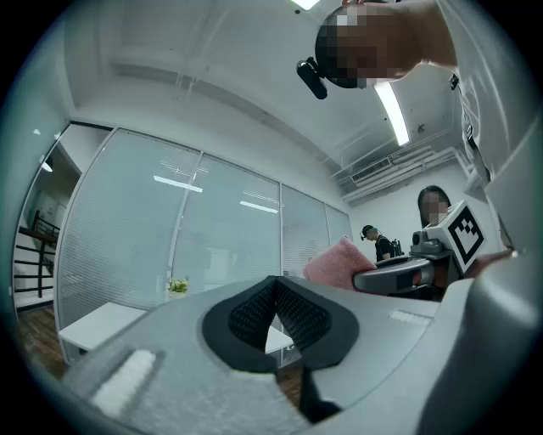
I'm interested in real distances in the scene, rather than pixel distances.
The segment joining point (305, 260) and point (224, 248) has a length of 1.11 metres.
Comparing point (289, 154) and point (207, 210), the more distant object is point (289, 154).
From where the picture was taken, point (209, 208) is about 1.18 metres away.
